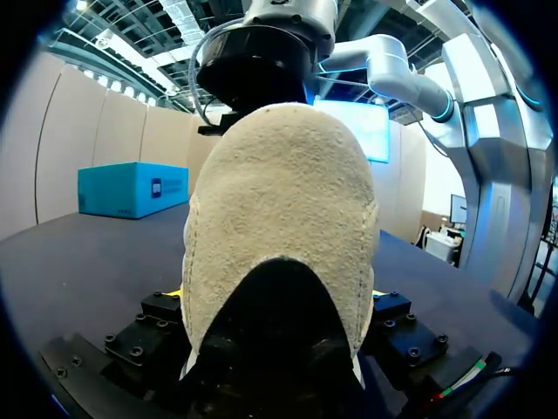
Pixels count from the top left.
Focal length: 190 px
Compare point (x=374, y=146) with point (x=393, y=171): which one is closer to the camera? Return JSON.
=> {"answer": "point (x=374, y=146)"}
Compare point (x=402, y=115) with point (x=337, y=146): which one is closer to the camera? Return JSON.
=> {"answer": "point (x=337, y=146)"}
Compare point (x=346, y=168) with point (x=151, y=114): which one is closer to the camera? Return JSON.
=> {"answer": "point (x=346, y=168)"}
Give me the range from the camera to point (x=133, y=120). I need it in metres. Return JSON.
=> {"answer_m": 1.58}
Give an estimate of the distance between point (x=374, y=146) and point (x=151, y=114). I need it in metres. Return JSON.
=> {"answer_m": 2.79}
